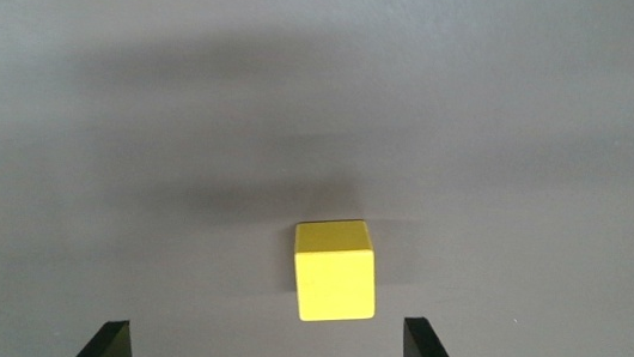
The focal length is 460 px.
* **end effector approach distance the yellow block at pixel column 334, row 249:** 12 centimetres
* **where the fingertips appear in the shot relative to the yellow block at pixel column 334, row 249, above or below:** below
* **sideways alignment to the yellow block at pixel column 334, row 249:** 3 centimetres right
